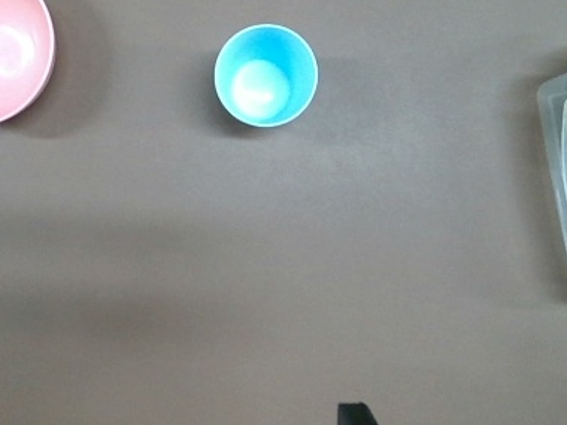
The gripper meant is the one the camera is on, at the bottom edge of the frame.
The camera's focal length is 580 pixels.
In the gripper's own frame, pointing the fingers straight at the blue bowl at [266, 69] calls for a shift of 6.5 centimeters right and 13.5 centimeters up.
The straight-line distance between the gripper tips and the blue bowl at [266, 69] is 38.9 centimeters.
